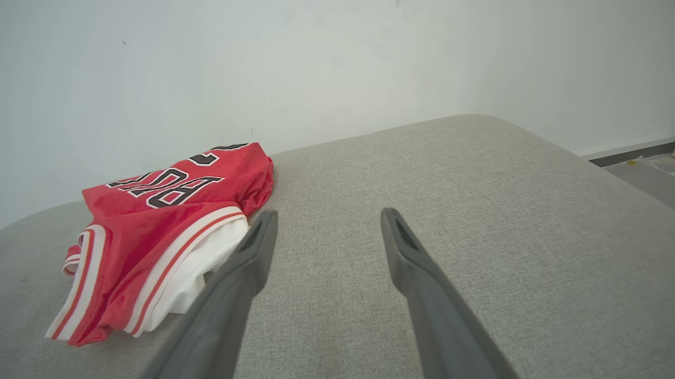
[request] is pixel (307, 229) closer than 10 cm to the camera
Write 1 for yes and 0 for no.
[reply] 0
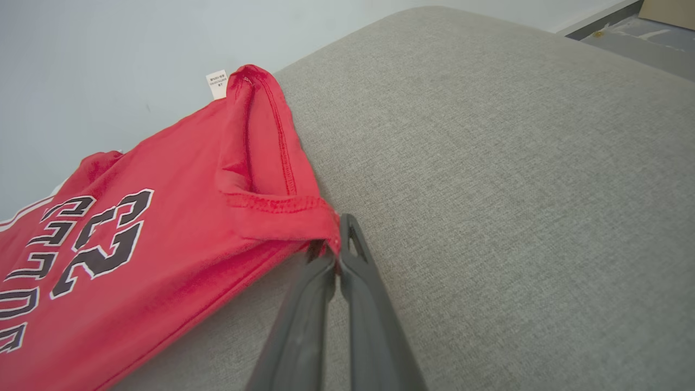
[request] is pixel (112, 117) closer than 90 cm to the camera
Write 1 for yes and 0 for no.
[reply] 1
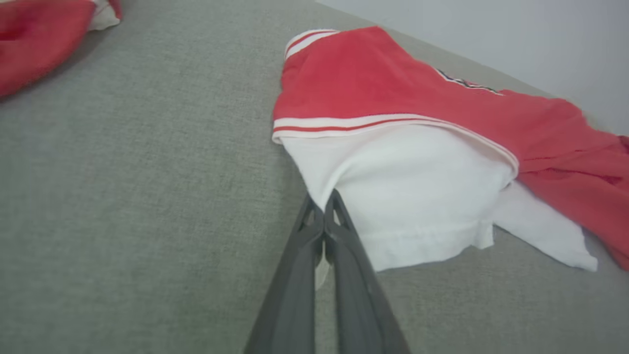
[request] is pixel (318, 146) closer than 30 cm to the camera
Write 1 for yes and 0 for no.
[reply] 1
